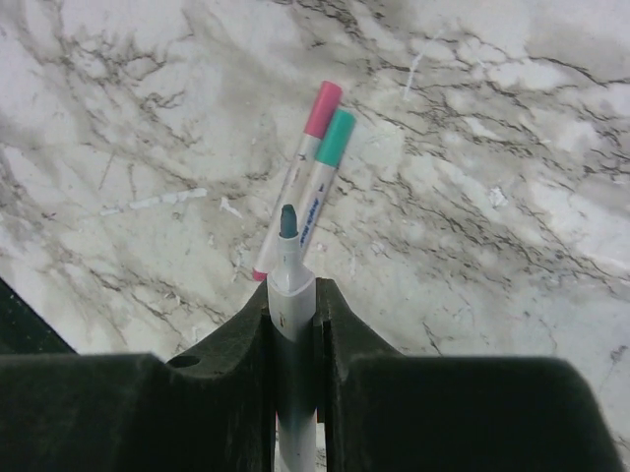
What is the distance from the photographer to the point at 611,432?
199 mm

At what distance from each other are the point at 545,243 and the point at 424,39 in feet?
0.41

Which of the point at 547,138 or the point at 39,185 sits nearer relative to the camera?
the point at 547,138

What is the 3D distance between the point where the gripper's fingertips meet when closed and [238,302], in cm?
11.7

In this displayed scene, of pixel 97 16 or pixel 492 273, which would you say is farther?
pixel 97 16

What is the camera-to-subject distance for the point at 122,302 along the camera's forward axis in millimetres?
282

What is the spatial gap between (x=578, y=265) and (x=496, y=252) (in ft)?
0.13

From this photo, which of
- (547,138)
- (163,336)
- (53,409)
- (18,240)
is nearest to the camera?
(53,409)

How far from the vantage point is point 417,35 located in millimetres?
204

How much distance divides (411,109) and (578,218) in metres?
0.10

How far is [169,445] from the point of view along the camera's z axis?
39mm

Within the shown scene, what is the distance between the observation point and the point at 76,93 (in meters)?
0.27

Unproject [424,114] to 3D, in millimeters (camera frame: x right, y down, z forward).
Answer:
(58, -66, 208)

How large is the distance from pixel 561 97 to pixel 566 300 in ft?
0.34

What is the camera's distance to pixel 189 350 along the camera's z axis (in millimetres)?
81

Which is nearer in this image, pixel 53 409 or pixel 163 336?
pixel 53 409

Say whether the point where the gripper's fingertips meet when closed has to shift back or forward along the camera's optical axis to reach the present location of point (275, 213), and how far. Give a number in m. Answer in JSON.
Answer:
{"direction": "forward", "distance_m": 0.083}

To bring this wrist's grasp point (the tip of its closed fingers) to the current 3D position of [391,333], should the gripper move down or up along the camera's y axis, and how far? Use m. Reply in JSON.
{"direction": "down", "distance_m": 0.038}

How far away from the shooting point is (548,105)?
19.1 cm

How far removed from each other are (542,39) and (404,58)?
67 millimetres

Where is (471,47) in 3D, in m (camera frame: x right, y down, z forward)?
(0.079, -0.098, 0.198)

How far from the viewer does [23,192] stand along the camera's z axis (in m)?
0.30

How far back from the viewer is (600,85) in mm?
183

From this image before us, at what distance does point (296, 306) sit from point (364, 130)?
0.477ft

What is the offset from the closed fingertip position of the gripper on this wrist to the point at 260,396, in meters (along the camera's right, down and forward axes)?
(-0.005, 0.015, -0.069)

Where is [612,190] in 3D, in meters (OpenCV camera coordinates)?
(0.144, -0.023, 0.187)

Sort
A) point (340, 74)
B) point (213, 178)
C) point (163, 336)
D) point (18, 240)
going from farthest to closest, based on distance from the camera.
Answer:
1. point (18, 240)
2. point (163, 336)
3. point (213, 178)
4. point (340, 74)
